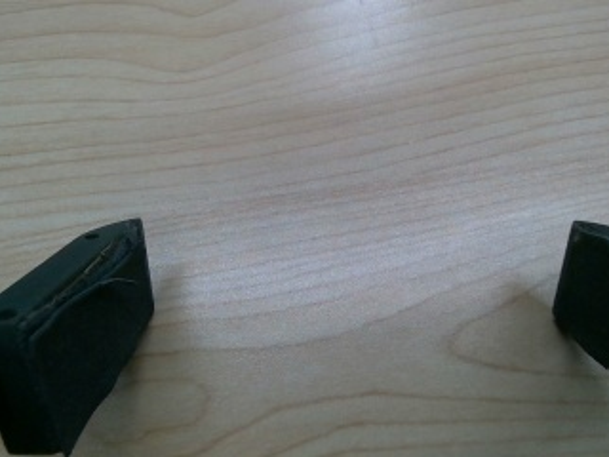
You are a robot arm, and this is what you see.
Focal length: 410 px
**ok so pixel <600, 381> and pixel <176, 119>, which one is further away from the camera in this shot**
Pixel <176, 119>, by depth.

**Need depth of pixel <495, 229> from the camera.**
10.6 centimeters or so.

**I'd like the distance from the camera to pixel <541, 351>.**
Estimated at 9.4 centimeters.

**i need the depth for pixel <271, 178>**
Approximately 11.2 centimeters.

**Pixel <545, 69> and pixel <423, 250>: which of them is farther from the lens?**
Pixel <545, 69> is the farther one.

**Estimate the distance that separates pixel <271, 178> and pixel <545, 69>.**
About 9.2 centimeters.

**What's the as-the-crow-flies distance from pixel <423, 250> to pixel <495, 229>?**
It's about 2.0 centimeters.

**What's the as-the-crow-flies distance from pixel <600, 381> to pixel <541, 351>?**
Roughly 1.4 centimeters.

